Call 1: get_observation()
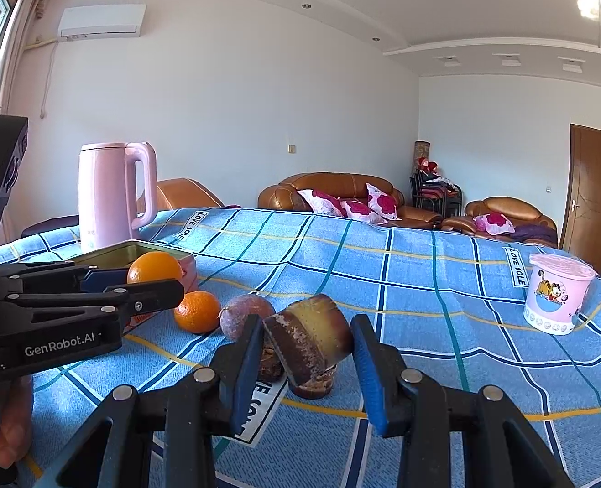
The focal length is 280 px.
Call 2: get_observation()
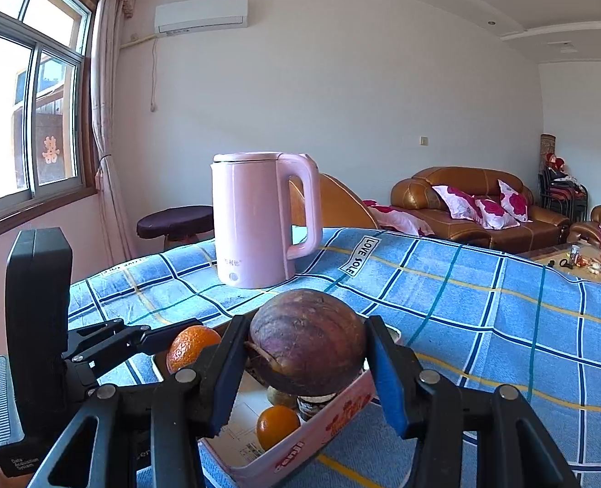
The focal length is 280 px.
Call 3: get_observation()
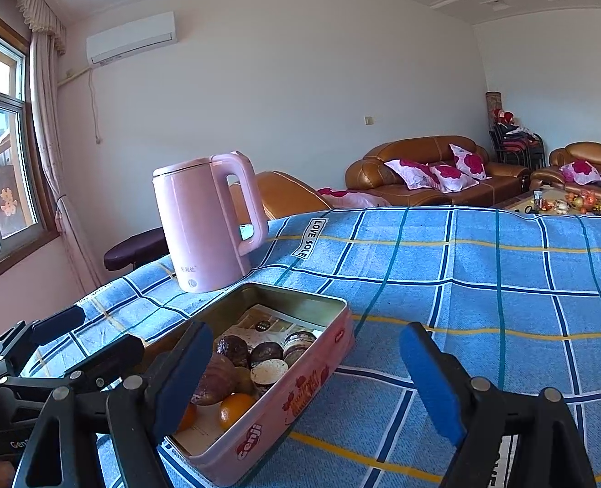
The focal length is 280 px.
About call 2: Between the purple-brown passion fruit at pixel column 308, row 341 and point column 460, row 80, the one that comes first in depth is the purple-brown passion fruit at pixel column 308, row 341.
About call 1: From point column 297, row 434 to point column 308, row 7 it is 3.55 m.
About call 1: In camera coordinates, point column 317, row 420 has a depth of 0.16 m.
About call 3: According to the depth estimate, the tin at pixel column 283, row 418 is 0.18 m from the camera.
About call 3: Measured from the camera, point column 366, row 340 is 0.27 m away.
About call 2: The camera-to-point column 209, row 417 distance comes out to 0.06 m.
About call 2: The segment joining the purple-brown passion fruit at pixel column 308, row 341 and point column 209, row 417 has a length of 0.04 m.
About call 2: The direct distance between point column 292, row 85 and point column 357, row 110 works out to 0.63 m.
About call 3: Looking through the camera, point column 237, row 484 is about 0.14 m away.
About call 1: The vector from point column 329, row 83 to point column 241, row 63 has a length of 1.15 m.
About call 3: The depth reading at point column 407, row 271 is 0.36 m.
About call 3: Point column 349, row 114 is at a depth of 2.54 m.
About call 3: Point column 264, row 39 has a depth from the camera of 2.06 m.
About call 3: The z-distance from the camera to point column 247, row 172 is 0.42 m.
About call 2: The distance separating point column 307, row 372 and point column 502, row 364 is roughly 0.27 m.
